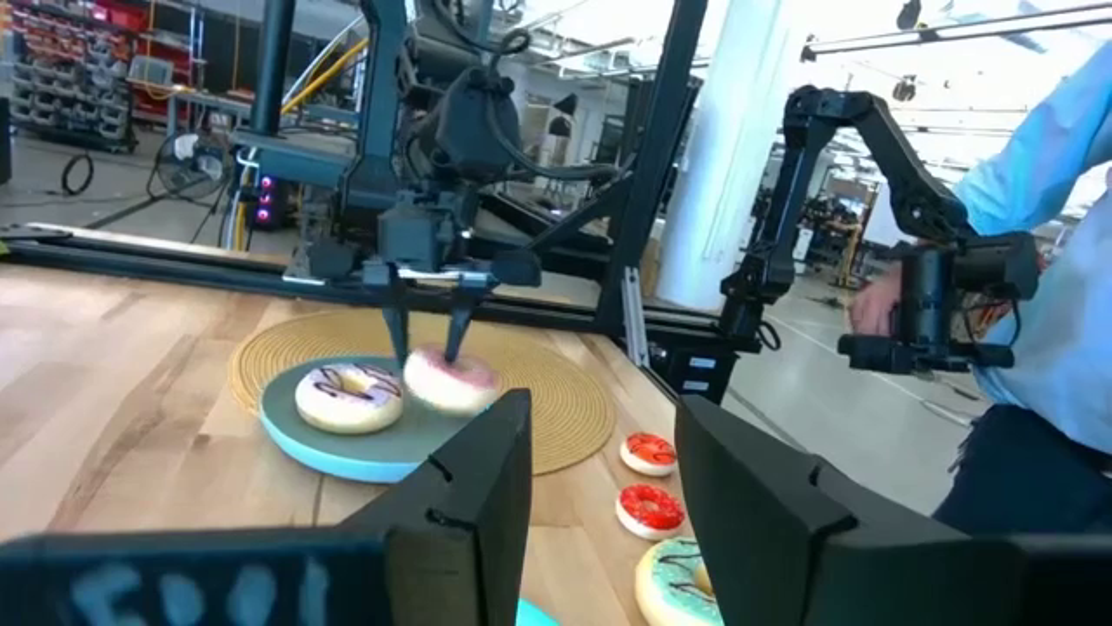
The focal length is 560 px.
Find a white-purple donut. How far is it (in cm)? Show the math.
Pixel: (350, 392)
Opposite edges: (296, 399), (400, 399)
Apparent span = 400 - 296 = 104 px
Real span ≈ 6.4 cm
Distance from the camera = focal length * real span / apparent span = 560 * 6.4 / 104 = 34.5 cm
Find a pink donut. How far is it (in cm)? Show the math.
Pixel: (454, 385)
Opposite edges: (441, 411), (457, 359)
Apparent span = sqrt((457 - 441)^2 + (411 - 359)^2) = 54 px
Real span ≈ 4.1 cm
Distance from the camera = focal length * real span / apparent span = 560 * 4.1 / 54 = 42.5 cm
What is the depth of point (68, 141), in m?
3.18
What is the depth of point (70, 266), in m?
0.47
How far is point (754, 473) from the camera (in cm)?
7.5
